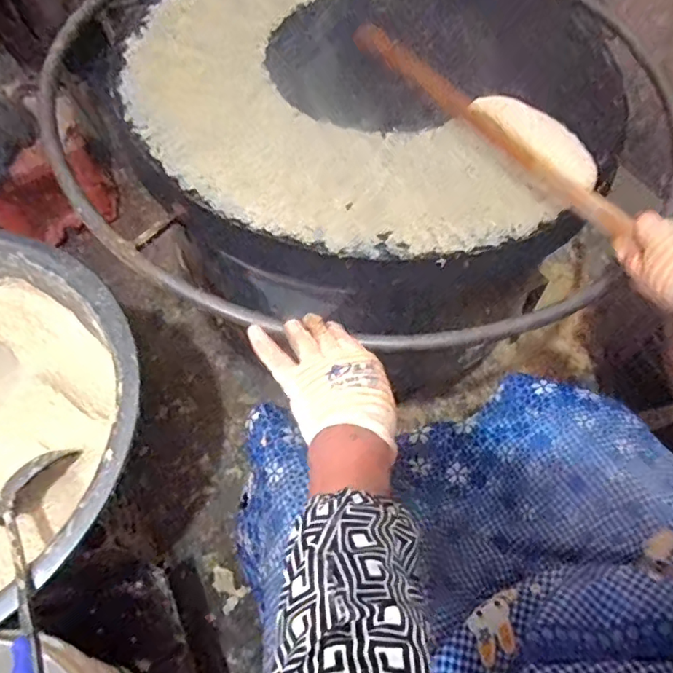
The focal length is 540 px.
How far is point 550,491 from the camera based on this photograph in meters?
0.496

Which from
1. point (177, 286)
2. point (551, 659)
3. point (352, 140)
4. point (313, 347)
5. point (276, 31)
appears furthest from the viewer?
point (276, 31)

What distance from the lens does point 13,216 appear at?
1.147m

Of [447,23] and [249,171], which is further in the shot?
[447,23]

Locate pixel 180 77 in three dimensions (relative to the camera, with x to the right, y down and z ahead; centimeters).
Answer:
(-18.1, -30.4, 68.0)

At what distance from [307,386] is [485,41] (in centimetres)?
56.9

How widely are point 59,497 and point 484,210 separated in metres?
0.579

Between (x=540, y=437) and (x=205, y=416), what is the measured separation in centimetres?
68.3

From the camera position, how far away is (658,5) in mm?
1180

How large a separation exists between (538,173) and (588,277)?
699 millimetres

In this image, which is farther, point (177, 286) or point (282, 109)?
point (282, 109)

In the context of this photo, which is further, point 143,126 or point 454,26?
point 454,26

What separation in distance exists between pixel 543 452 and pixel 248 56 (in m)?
0.588

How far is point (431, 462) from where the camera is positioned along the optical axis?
2.004 feet

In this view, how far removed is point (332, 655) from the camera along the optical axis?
259 millimetres

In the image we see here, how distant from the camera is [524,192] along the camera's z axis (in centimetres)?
59.6

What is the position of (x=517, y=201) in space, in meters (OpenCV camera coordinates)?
(0.200, -0.147, 0.593)

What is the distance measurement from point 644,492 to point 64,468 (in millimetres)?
636

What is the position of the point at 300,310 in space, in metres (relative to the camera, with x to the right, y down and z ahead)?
(-0.043, -0.030, 0.673)

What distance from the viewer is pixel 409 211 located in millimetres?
580

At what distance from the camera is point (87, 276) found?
71.5 cm

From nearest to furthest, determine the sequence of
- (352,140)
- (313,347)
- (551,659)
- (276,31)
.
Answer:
(551,659)
(313,347)
(352,140)
(276,31)

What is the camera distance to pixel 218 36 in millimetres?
725
